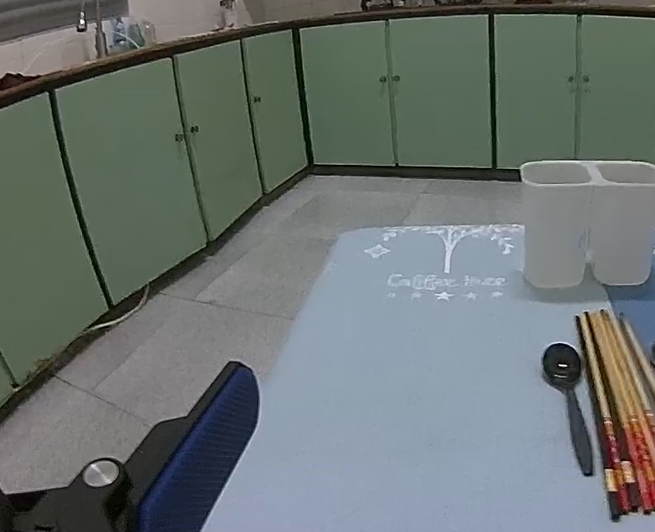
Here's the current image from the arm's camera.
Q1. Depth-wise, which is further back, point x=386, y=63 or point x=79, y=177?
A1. Point x=386, y=63.

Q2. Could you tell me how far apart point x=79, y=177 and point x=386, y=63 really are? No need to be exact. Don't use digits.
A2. One hundred forty-three centimetres.

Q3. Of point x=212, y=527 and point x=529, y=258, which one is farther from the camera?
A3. Point x=529, y=258.

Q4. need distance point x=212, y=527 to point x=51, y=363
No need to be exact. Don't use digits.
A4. One hundred thirty-six centimetres.

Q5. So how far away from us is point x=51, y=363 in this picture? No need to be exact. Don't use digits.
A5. One hundred forty-three centimetres.

